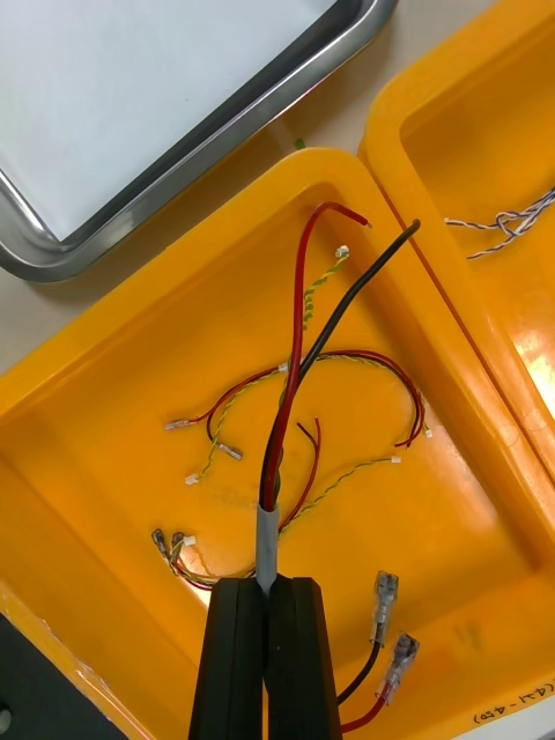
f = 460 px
Input: Depth comparison between the spot at column 416, row 49 and the spot at column 338, row 180: which is farther?
Output: the spot at column 416, row 49
Input: is the spot at column 191, row 268 behind the spot at column 190, row 393 depth-wise
Output: no
Input: The spot at column 497, row 165 is how far from the camera?
Output: around 25.3cm
Input: What's the range from the camera to the spot at column 327, row 177?
Output: around 19.7cm
Input: Next, the distance between the spot at column 338, row 180 and the spot at column 416, row 49.
Output: around 11.1cm
